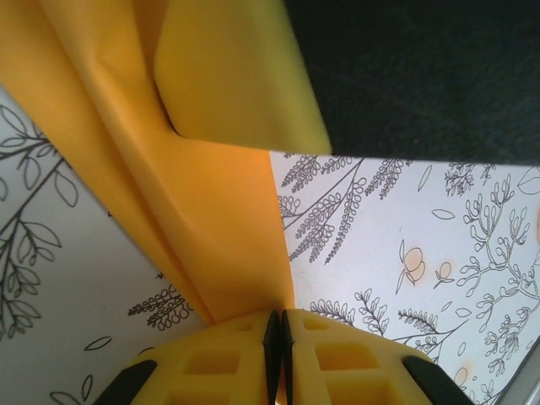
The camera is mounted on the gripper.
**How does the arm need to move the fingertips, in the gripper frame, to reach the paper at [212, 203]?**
Move the gripper 0.02 metres to the left, 0.04 metres up and 0.00 metres forward.

